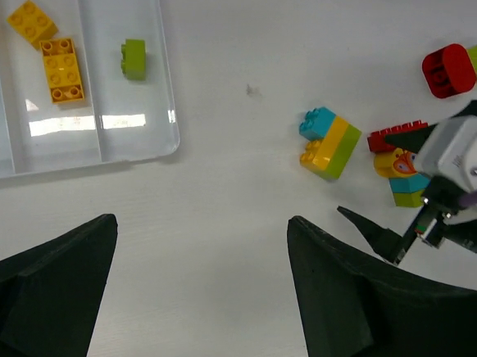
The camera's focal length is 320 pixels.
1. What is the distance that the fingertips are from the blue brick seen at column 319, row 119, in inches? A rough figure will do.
10 inches
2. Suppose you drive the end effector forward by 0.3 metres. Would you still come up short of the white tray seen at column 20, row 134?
no
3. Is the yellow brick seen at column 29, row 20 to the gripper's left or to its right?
left
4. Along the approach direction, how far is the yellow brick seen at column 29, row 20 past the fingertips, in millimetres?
239 millimetres
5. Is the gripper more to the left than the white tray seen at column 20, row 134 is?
no
